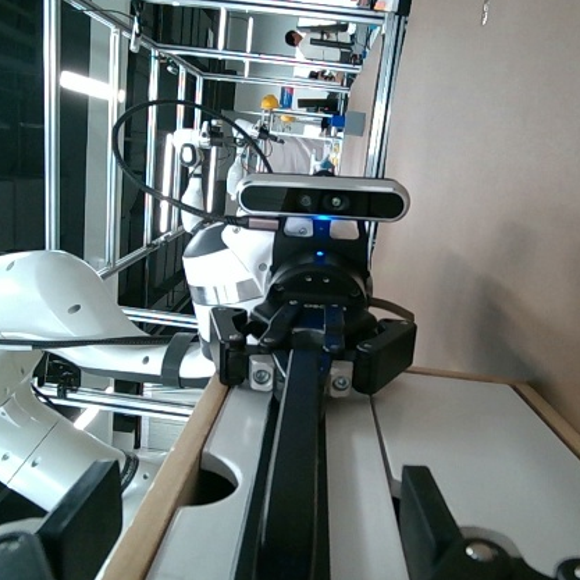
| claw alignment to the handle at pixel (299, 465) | 11 mm to the right, 6 mm up |
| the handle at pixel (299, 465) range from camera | 161 mm |
